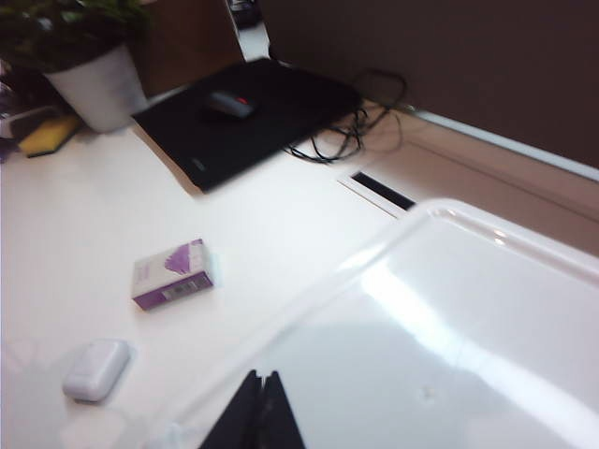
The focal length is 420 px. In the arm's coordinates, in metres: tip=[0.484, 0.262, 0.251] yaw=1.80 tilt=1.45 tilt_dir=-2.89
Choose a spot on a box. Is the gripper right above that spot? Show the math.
Box: pixel (171, 275)
Where the gripper would land: below the picture
Error right in the picture: about -0.170 m
Error up in the picture: about 0.247 m
Picture right, in the arm's axes = (cos(yaw), sin(yaw)) = (cos(1.80), sin(1.80)) = (-0.227, 0.974)
Picture up, in the arm's axes = (-sin(yaw), cos(yaw)) = (-0.974, -0.227)
Move = error right * picture right + error up * picture up = -0.170 * (-0.227, 0.974) + 0.247 * (-0.974, -0.227) = (-0.202, -0.222) m
Goal = tip + move = (0.484, 0.262) + (-0.202, -0.222) = (0.282, 0.040) m
Distance to move = sqrt((-0.202)^2 + (-0.222)^2) = 0.300 m
Lined up (within 0.02 m)? 0.300 >= 0.02, so no
